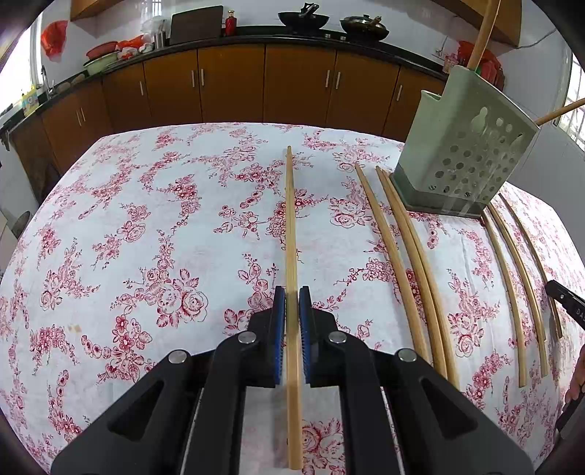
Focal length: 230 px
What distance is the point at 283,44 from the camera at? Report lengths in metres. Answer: Roughly 0.837 m.
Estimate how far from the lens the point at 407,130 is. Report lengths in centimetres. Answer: I'd estimate 119.6 cm.
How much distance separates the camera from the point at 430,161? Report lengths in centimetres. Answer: 15.3 cm from the camera.
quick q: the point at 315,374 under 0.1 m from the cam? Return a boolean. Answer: True
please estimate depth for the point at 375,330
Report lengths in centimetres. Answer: About 11.9 cm from the camera.
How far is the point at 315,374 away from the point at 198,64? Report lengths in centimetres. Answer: Estimated: 138.6 cm.
